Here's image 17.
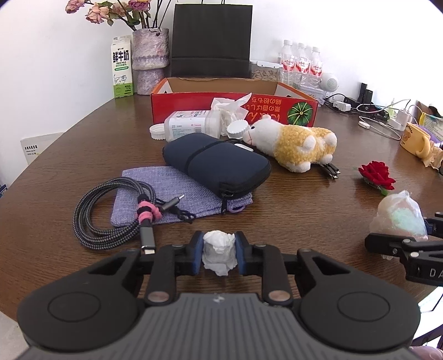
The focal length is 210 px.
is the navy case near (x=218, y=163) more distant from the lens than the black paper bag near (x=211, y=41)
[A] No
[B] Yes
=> [A] No
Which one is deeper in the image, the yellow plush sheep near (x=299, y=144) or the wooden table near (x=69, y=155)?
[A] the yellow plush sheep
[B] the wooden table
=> [B] the wooden table
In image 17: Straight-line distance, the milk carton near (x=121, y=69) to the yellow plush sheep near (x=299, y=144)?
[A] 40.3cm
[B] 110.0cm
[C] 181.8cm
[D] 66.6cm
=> [D] 66.6cm
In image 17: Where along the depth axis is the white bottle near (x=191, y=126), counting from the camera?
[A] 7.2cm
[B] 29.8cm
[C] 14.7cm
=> [B] 29.8cm
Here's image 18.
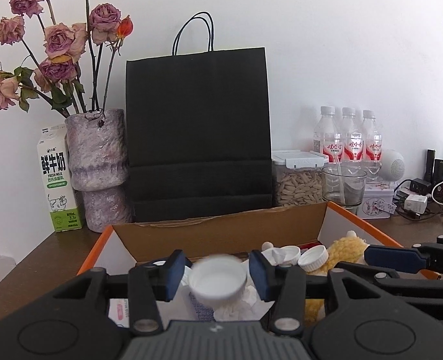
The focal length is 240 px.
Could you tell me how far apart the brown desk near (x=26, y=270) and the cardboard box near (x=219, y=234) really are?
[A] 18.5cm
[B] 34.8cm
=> [B] 34.8cm
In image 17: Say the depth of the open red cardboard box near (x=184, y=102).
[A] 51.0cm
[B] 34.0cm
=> [B] 34.0cm
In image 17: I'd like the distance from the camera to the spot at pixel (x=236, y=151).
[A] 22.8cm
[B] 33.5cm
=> [A] 22.8cm
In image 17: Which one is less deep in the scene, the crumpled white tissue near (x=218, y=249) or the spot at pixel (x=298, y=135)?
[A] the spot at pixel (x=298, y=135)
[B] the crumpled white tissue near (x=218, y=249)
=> [B] the crumpled white tissue near (x=218, y=249)
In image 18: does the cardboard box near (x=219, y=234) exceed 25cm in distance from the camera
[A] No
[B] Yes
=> [B] Yes
